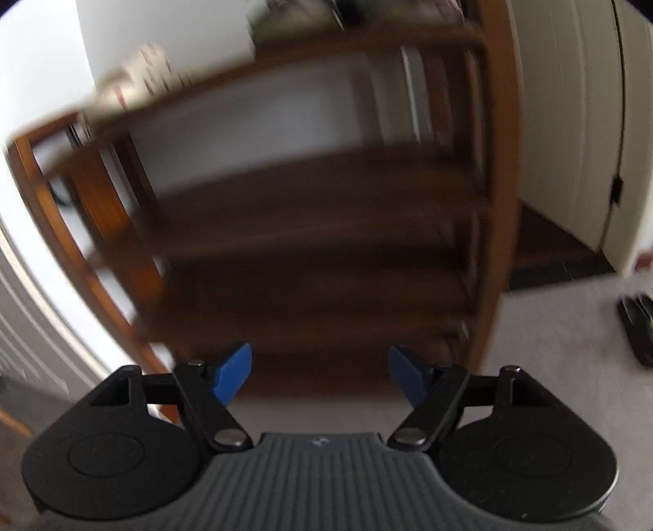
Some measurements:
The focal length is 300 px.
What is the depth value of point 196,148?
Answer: Looks like 589 mm.
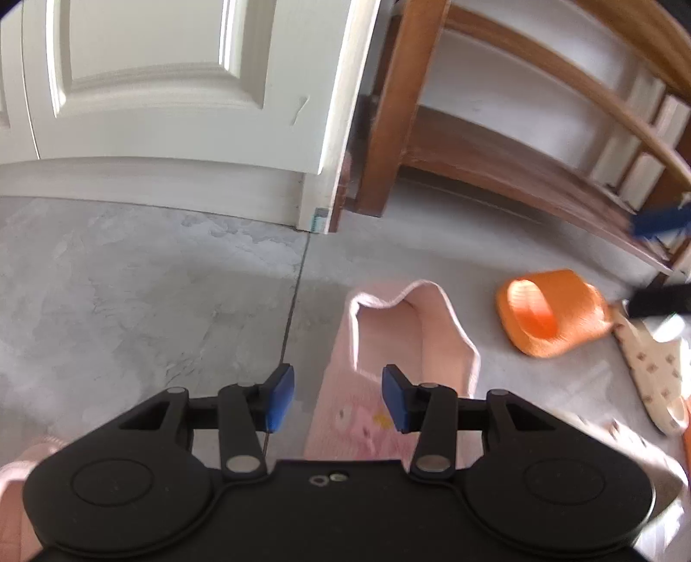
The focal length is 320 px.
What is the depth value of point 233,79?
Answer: Looks like 223 mm.
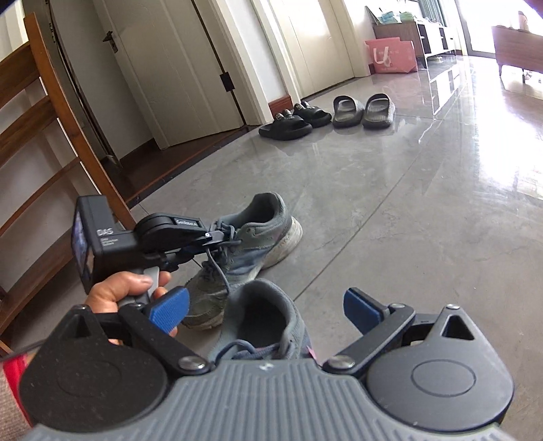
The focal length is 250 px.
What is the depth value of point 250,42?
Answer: Looks like 968 mm.
